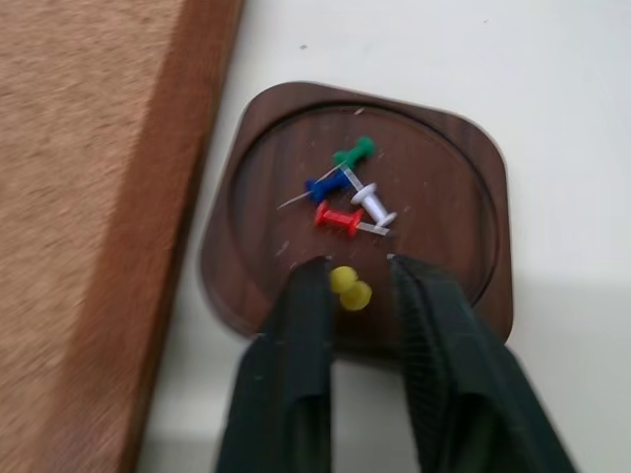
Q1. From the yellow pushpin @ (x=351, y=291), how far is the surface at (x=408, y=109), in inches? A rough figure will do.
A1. Close to 3 inches.

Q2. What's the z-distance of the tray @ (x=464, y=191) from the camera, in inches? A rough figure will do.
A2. About 5 inches from the camera.

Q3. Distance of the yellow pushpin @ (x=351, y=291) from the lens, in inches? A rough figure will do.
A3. Maybe 4 inches.

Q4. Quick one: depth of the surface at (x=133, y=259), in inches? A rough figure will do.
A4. It's 4 inches away.

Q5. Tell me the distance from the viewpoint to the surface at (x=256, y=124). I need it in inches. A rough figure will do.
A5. Around 5 inches.

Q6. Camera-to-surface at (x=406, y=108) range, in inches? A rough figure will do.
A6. That's 6 inches.

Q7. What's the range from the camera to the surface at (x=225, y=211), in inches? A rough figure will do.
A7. 5 inches, roughly.

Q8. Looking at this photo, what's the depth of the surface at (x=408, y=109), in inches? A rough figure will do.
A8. It's roughly 6 inches from the lens.

